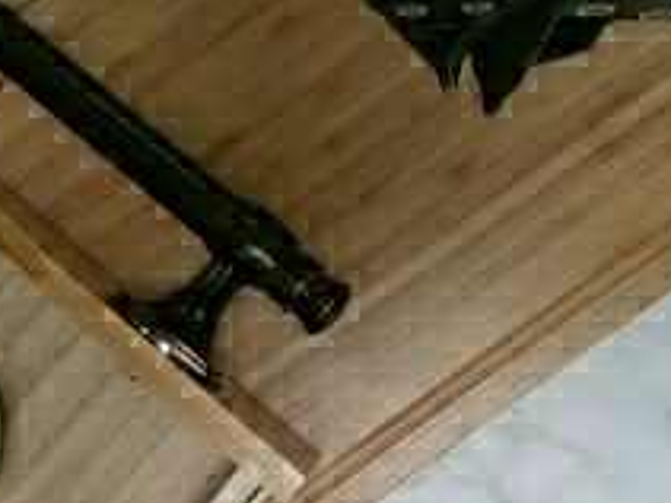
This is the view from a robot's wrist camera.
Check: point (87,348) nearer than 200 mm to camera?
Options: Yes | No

No

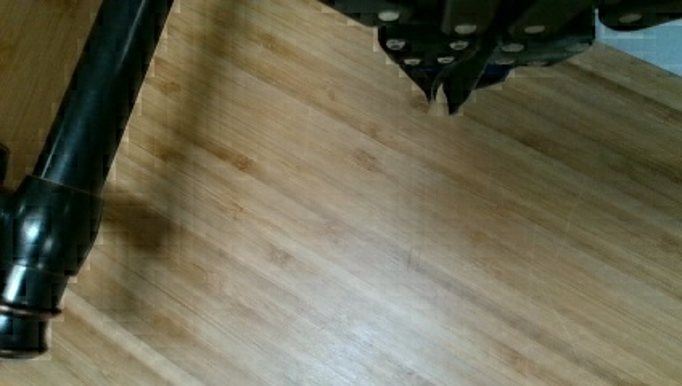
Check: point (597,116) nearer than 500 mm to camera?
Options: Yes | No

Yes

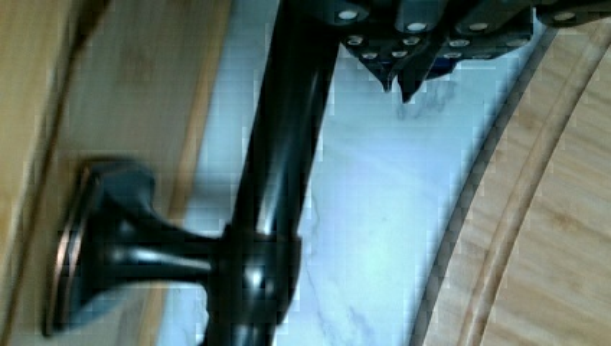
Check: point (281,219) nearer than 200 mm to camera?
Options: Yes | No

Yes

